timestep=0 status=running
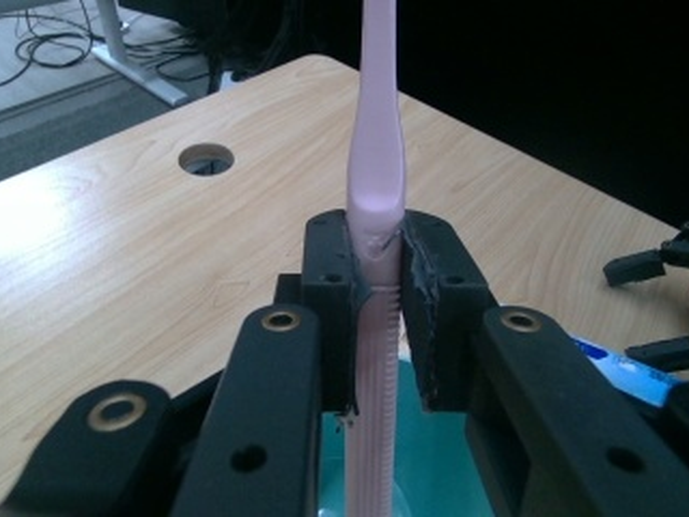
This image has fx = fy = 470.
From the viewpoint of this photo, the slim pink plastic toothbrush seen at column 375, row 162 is 0.091 m away.
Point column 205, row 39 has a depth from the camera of 1.810 m.
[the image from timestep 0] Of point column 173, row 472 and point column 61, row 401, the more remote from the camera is point column 61, row 401.
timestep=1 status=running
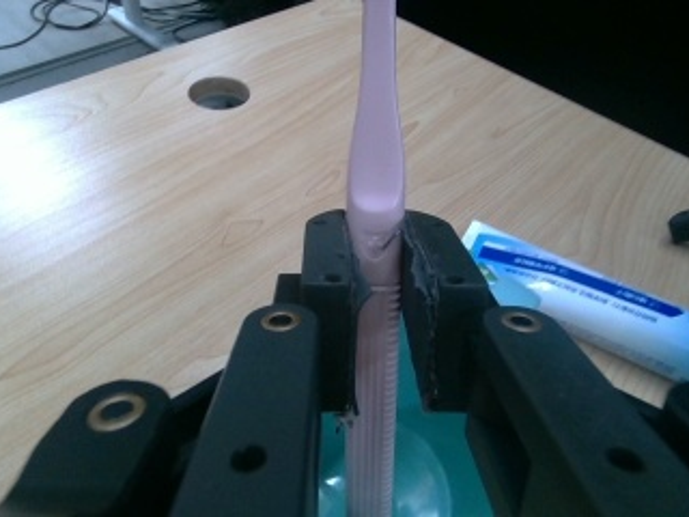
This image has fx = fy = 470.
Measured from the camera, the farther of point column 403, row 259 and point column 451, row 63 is point column 451, row 63.
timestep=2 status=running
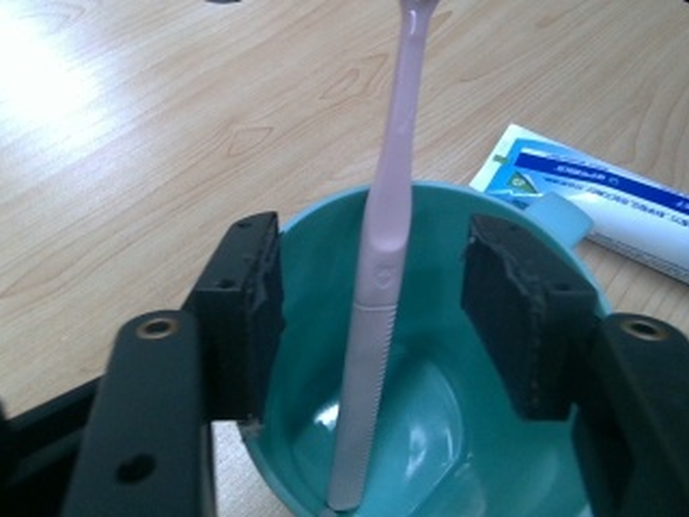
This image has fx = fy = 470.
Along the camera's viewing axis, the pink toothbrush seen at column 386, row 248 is 0.100 m out.
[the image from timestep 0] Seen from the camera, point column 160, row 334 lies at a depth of 0.298 m.
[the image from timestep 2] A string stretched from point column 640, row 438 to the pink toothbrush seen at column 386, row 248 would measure 0.057 m.
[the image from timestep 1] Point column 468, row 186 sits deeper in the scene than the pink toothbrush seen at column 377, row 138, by 0.252 m.
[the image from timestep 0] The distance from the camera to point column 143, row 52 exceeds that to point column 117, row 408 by 1.654 m.
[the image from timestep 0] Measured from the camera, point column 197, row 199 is 0.386 m away.
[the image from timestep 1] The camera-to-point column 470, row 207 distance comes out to 0.326 m.
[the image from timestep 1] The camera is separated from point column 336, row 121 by 0.373 m.
